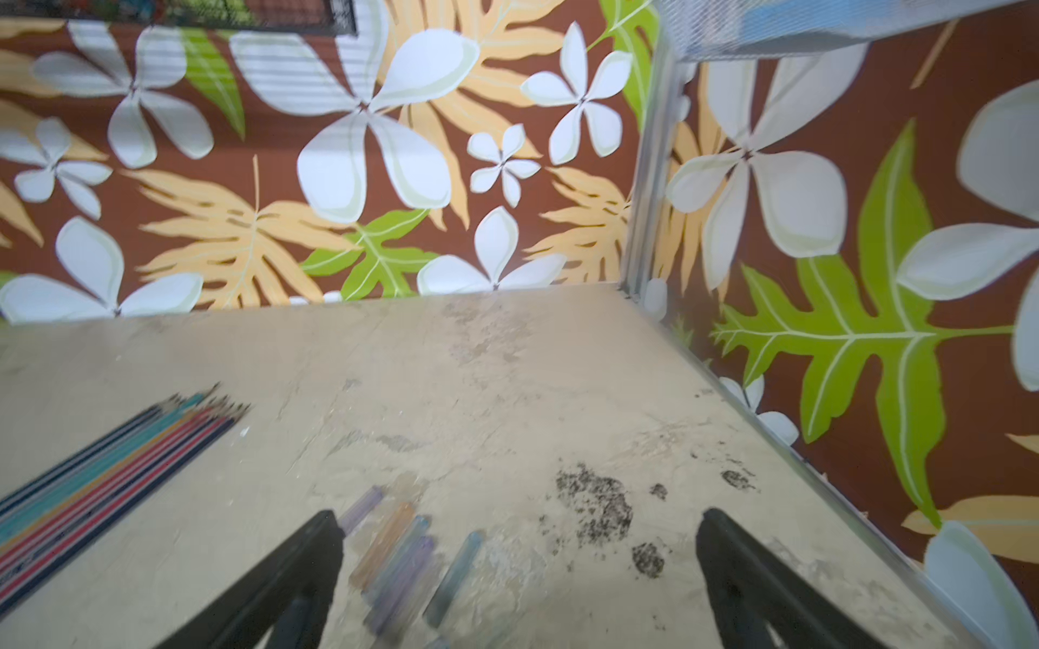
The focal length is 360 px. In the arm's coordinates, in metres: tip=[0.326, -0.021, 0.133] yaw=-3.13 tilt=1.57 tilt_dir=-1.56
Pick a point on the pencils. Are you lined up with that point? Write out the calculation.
Pencils: pixel (102, 483)
Where the gripper would land, going straight down: below the image
Error right in the image ≈ -0.280 m
Error up in the image ≈ 0.110 m
Image right, in the arm's axes = (cos(yaw), sin(yaw)) = (cos(-3.13), sin(-3.13)) = (-1.000, -0.012)
Image up, in the arm's axes = (-sin(yaw), cos(yaw)) = (0.012, -1.000)
Move = error right × image right + error up × image up = -0.280 × (-1.000, -0.012) + 0.110 × (0.012, -1.000) = (0.281, -0.107) m
New position = tip + move = (0.326, -0.021) + (0.281, -0.107) = (0.607, -0.128) m
Distance to move = √(0.281² + (-0.107)²) = 0.301 m
Lined up (within 0.02 m)? 0.301 ≥ 0.02, so no
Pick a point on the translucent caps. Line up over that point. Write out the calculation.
Translucent caps: pixel (399, 556)
Where the gripper would land, going straight down: below the image
Error right in the image ≈ -0.065 m
Error up in the image ≈ 0.069 m
Image right, in the arm's axes = (cos(yaw), sin(yaw)) = (cos(-3.13), sin(-3.13)) = (-1.000, -0.012)
Image up, in the arm's axes = (-sin(yaw), cos(yaw)) = (0.012, -1.000)
Move = error right × image right + error up × image up = -0.065 × (-1.000, -0.012) + 0.069 × (0.012, -1.000) = (0.066, -0.068) m
New position = tip + move = (0.326, -0.021) + (0.066, -0.068) = (0.392, -0.089) m
Distance to move = √(0.066² + (-0.068)²) = 0.095 m
Lined up before moving (within 0.02 m)? 0.095 ≥ 0.02, so no
